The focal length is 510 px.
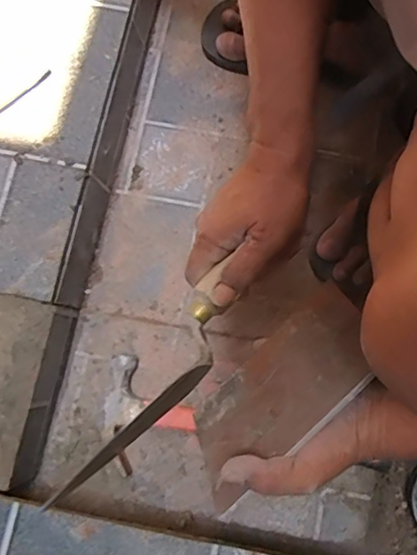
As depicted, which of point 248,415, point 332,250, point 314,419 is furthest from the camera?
point 332,250

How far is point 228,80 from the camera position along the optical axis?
66.6cm

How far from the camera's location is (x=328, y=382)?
16.13 inches

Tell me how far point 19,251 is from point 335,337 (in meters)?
0.35

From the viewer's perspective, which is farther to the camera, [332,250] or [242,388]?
[332,250]

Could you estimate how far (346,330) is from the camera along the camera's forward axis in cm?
43.2

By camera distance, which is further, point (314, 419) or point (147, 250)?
point (147, 250)

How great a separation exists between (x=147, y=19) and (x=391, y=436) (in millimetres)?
574

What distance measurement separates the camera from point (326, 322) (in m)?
0.46

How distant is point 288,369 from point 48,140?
0.37 meters

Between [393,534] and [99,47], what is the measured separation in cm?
66.0

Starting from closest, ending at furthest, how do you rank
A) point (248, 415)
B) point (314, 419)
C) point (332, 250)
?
point (314, 419) → point (248, 415) → point (332, 250)

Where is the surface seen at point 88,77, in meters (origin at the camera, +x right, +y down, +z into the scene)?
(-0.133, -0.229, 0.599)

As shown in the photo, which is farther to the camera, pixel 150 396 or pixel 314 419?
pixel 150 396

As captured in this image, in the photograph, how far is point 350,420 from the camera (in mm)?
397

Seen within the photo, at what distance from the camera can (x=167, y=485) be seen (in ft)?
1.99

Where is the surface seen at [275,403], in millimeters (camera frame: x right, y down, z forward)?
(61, 108, 444)

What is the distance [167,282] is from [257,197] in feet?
0.92

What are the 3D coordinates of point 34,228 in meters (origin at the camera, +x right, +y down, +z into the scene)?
(-0.183, -0.054, 0.578)

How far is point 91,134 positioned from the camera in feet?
1.93

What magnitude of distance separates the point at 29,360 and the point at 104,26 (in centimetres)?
38.8

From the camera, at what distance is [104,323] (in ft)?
2.11

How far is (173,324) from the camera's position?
0.63 metres
